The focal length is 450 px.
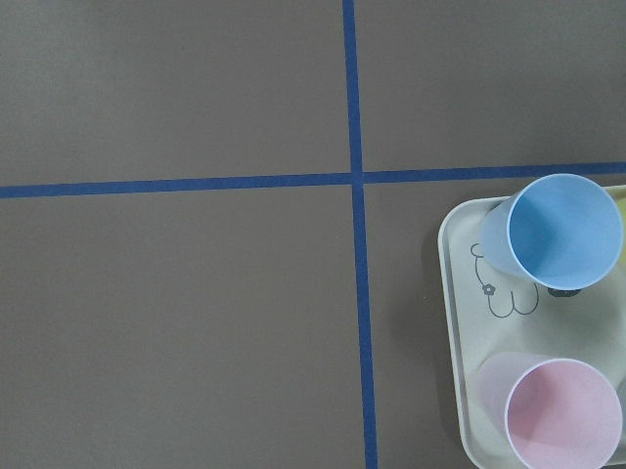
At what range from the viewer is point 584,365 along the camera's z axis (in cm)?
29.4

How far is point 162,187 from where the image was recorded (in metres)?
0.38

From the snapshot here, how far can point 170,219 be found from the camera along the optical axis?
378mm

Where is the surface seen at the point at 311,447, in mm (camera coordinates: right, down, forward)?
(-2, 169, 366)

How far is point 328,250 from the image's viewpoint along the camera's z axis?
377 mm

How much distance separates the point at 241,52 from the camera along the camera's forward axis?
1.274 ft

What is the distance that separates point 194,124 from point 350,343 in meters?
0.23

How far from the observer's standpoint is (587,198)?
304mm

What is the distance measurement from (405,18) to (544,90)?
134 millimetres

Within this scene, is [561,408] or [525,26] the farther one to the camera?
[525,26]

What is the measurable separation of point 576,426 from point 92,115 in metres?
0.45

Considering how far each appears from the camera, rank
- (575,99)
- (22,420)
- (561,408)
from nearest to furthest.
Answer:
(561,408) < (22,420) < (575,99)

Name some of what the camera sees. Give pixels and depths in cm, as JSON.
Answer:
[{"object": "pink cup", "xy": [562, 411], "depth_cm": 33.7}, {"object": "blue cup", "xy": [562, 234], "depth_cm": 34.5}]

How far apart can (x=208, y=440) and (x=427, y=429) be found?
17.7 centimetres

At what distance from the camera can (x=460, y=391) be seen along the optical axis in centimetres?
36.1

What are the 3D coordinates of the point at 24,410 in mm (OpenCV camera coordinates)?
(-233, 141, 365)

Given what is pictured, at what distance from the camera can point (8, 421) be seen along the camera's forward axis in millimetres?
365
